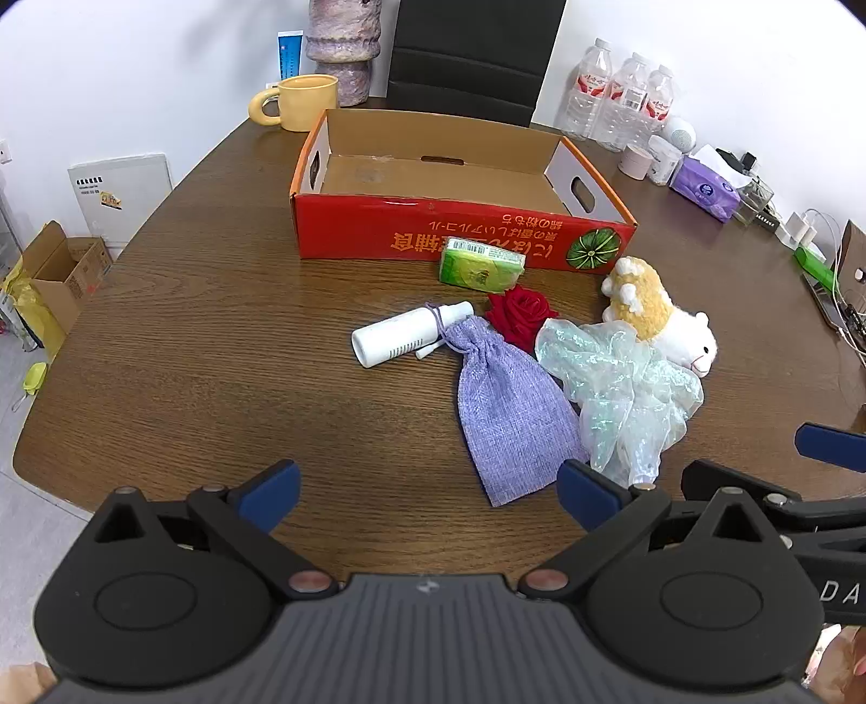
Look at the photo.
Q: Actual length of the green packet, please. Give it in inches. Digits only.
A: 2.6
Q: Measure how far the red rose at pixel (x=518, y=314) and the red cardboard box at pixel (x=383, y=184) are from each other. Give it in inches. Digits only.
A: 10.4
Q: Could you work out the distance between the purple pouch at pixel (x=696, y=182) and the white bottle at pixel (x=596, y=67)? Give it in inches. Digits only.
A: 11.3
